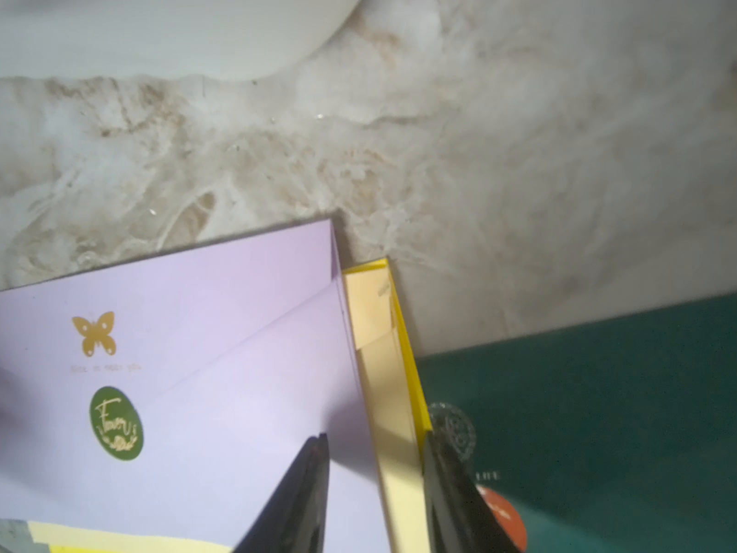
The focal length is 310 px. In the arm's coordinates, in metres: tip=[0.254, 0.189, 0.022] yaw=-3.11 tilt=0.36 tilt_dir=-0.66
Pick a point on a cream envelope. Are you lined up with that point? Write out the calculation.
Cream envelope: pixel (393, 390)
Spot straight below the gripper: (377, 450)
Gap right in the image ≈ 0.005 m
Gap up in the image ≈ 0.019 m
Image right, in the arm's axes = (cos(yaw), sin(yaw)) = (cos(-3.11), sin(-3.11)) = (-1.000, -0.032)
Image up, in the arm's axes = (-sin(yaw), cos(yaw)) = (0.032, -1.000)
Move = gap right × image right + gap up × image up = 0.005 × (-1.000, -0.032) + 0.019 × (0.032, -1.000) = (-0.004, -0.019) m
Target = tip + move = (0.254, 0.189) + (-0.004, -0.019) = (0.250, 0.170) m
Length of the move = √((-0.004)² + (-0.019)²) = 0.019 m
Lined up (within 0.02 m)? 0.019 < 0.02, so yes
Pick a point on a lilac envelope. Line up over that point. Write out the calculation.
Lilac envelope: pixel (224, 348)
Spot straight below the gripper: (377, 450)
Gap right in the image ≈ -0.053 m
Gap up in the image ≈ 0.024 m
Image right, in the arm's axes = (cos(yaw), sin(yaw)) = (cos(-3.11), sin(-3.11)) = (-1.000, -0.032)
Image up, in the arm's axes = (-sin(yaw), cos(yaw)) = (0.032, -1.000)
Move = gap right × image right + gap up × image up = -0.053 × (-1.000, -0.032) + 0.024 × (0.032, -1.000) = (0.054, -0.022) m
Target = tip + move = (0.254, 0.189) + (0.054, -0.022) = (0.308, 0.167) m
Length of the move = √(0.054² + (-0.022)²) = 0.058 m
Lined up before moving (within 0.02 m)? 0.058 ≥ 0.02, so no
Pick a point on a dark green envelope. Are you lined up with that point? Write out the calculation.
Dark green envelope: pixel (641, 427)
Spot straight below the gripper: (377, 450)
Gap right in the image ≈ 0.070 m
Gap up in the image ≈ 0.016 m
Image right, in the arm's axes = (cos(yaw), sin(yaw)) = (cos(-3.11), sin(-3.11)) = (-1.000, -0.032)
Image up, in the arm's axes = (-sin(yaw), cos(yaw)) = (0.032, -1.000)
Move = gap right × image right + gap up × image up = 0.070 × (-1.000, -0.032) + 0.016 × (0.032, -1.000) = (-0.069, -0.018) m
Target = tip + move = (0.254, 0.189) + (-0.069, -0.018) = (0.185, 0.171) m
Length of the move = √((-0.069)² + (-0.018)²) = 0.071 m
Lined up (within 0.02 m)? 0.071 ≥ 0.02, so no
